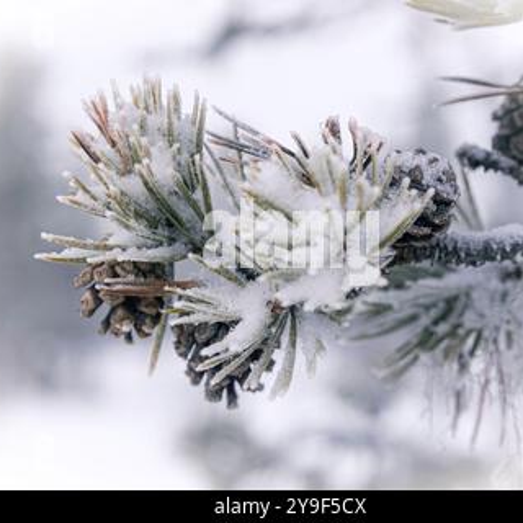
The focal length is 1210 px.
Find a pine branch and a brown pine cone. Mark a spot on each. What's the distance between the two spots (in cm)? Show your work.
Pine branch: pixel (518, 174), depth ≈ 50.4 cm
Brown pine cone: pixel (195, 358), depth ≈ 45.3 cm
Difference in the image plane ≈ 14.9 cm
Depth difference = 50.4 − 45.3 = 5.1 cm
Total distance = √(difference in the image plane² + depth difference²) = √(14.9² + 5.1²) = 15.7 cm
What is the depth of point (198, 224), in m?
0.429
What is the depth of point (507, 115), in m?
0.526
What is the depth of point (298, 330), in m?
0.432
